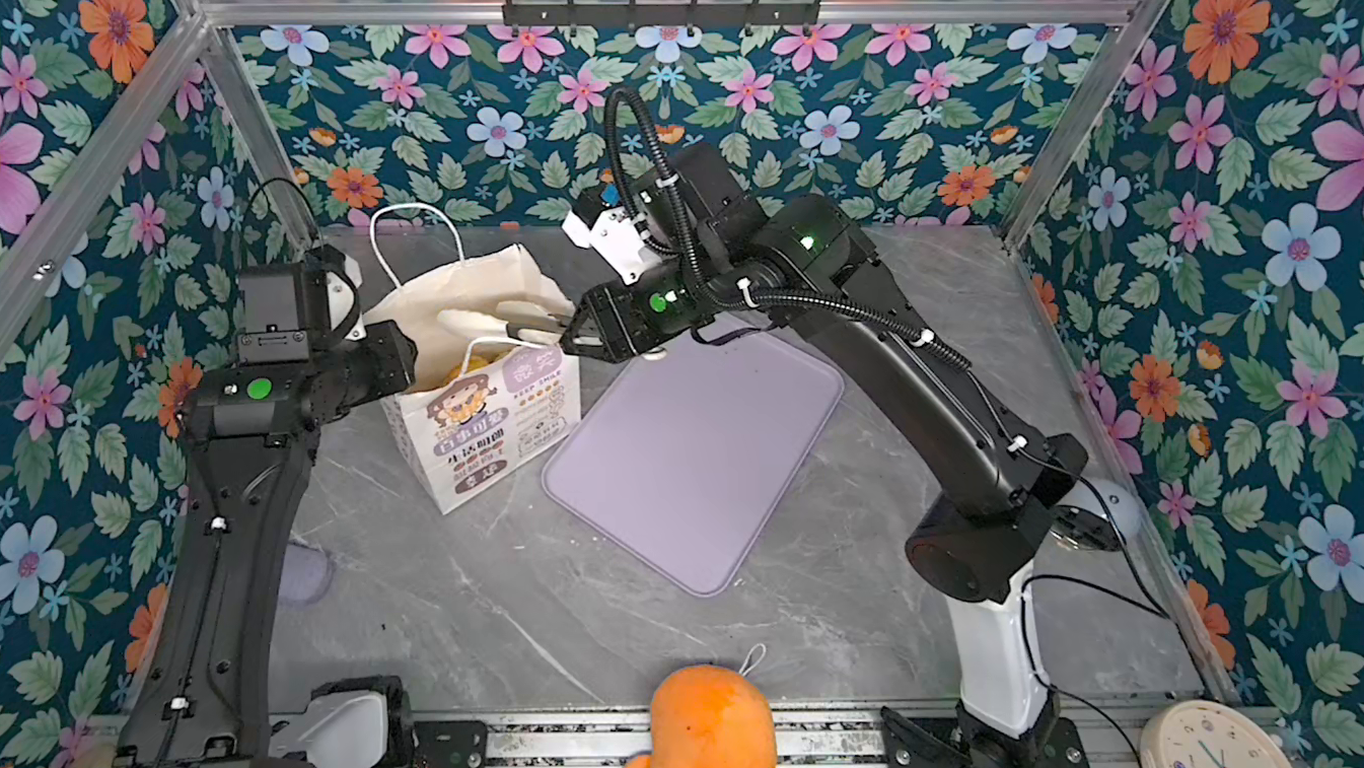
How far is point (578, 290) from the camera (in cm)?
116.1
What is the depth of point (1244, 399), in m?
0.827
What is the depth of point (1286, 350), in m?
0.773
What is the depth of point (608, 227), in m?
0.635
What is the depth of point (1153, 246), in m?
0.956
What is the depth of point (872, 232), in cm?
124.1
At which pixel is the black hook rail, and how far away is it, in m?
(572, 13), 0.936 m
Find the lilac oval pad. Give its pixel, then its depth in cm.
(307, 571), 85.9 cm
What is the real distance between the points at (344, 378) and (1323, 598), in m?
0.959
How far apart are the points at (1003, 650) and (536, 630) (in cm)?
48.8
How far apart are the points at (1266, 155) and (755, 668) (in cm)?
76.1
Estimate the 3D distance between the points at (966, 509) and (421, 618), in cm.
62.8
